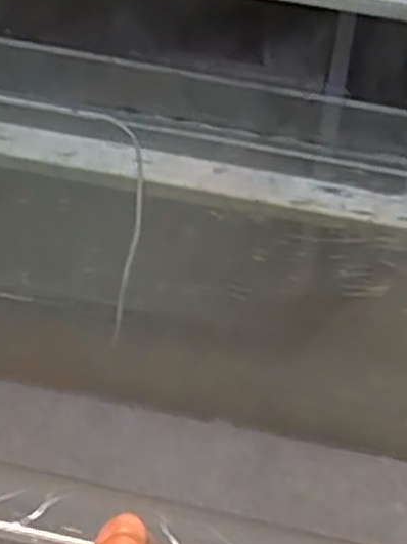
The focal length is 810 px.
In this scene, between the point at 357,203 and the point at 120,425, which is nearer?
the point at 357,203

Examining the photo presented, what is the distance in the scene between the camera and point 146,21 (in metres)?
1.40

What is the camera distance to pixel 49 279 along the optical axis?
1.14 metres

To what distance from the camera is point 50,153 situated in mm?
677

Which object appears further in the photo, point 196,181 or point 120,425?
point 120,425

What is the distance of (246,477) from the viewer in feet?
4.17

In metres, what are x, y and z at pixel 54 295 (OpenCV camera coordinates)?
(-0.215, 0.034, 1.165)

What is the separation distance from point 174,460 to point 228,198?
2.233ft

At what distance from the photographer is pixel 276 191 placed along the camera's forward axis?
682mm

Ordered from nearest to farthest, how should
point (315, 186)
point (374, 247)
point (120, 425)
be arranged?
point (315, 186) < point (374, 247) < point (120, 425)

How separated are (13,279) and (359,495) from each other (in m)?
0.63

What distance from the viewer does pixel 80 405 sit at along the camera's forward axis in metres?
1.28

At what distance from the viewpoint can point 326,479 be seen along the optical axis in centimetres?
128.1

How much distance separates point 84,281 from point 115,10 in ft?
1.72

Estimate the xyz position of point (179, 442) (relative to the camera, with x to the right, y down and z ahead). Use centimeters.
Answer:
(-3.8, 26.8, 127.2)

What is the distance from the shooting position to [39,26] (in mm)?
1444

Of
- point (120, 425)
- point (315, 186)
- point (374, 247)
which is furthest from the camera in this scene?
point (120, 425)

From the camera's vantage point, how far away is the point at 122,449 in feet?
4.16

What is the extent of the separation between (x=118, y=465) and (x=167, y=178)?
0.70m

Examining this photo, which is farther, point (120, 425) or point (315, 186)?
point (120, 425)

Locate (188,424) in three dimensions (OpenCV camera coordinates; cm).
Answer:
(-2.3, 24.1, 127.7)

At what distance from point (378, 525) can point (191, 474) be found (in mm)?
300

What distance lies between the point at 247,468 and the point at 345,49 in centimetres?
69.2
